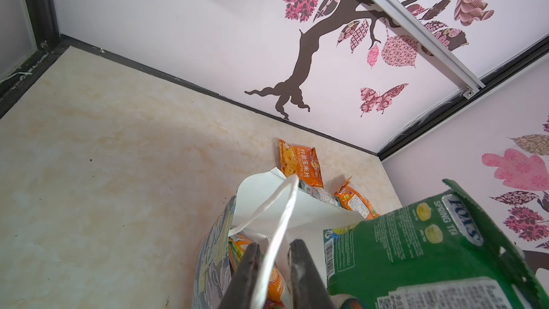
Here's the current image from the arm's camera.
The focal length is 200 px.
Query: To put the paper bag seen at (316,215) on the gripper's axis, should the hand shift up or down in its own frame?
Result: down
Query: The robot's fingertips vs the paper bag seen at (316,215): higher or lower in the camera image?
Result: lower
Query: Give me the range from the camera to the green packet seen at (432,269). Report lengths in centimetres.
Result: approx. 14.2 centimeters
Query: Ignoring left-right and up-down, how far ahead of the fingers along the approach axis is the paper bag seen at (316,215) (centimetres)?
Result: approx. 11.9 centimeters
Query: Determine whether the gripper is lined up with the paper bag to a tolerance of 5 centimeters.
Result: no
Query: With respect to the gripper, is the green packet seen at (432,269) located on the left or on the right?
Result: right
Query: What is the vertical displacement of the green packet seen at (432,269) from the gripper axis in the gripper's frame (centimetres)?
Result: 5.2 centimeters down
